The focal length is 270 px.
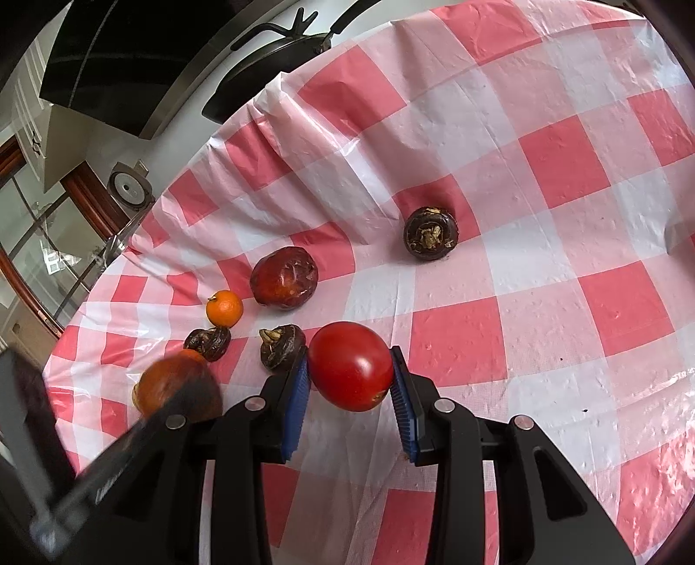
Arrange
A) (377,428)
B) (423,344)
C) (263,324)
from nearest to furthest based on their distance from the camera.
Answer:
(377,428) < (423,344) < (263,324)

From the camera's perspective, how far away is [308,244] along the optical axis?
255 mm

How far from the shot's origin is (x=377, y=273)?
0.732 feet

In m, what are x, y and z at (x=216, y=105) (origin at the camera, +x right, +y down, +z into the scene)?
(-0.253, -0.352, 0.377)

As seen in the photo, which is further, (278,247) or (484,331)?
(278,247)

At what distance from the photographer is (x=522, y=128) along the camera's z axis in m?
0.13

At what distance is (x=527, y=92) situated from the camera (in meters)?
0.11

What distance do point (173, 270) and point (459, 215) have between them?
0.37m

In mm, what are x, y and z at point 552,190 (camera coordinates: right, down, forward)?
(142, -69, 137)

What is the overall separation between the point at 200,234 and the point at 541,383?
0.33m

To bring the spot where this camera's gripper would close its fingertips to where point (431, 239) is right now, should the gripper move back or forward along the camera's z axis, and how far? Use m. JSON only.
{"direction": "forward", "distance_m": 0.053}

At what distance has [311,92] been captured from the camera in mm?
145

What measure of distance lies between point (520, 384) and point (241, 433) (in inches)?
4.78

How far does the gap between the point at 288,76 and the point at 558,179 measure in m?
0.20

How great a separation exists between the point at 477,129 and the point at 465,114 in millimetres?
13

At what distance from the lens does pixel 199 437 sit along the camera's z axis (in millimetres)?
65

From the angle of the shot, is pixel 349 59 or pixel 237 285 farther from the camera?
pixel 237 285

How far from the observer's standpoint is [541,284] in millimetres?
133

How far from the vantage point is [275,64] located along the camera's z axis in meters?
0.32

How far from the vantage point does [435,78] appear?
0.398 ft

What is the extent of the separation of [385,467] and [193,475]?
0.09m

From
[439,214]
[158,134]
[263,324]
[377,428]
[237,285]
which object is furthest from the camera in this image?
[158,134]

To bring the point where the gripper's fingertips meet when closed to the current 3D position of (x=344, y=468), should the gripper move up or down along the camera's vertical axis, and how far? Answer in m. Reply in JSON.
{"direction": "down", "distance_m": 0.060}

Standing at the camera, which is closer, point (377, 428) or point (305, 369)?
point (305, 369)

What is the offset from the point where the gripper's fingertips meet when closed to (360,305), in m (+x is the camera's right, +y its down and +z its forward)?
(0.008, -0.024, 0.078)

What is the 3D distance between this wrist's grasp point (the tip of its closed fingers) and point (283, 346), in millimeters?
77

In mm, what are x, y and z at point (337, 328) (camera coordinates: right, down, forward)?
(-5, 17, 114)
